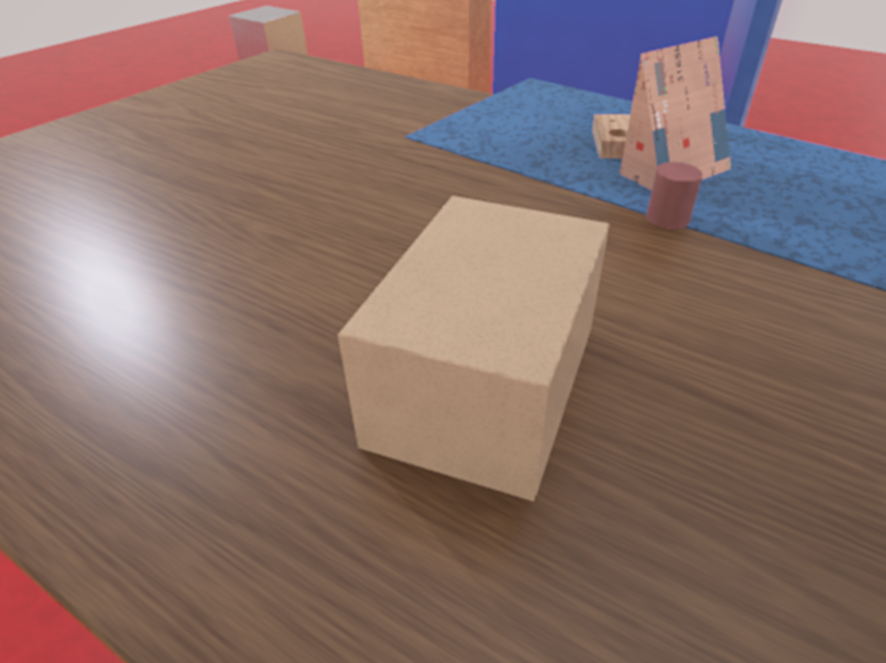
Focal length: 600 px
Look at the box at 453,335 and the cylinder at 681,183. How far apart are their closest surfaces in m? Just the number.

0.148

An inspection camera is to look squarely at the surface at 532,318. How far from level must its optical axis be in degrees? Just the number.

90

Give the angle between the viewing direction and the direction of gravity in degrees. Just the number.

50

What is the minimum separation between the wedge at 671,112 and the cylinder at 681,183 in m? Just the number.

0.025

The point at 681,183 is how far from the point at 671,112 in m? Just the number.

0.100

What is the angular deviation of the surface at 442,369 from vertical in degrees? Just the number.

1

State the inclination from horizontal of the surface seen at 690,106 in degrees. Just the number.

64

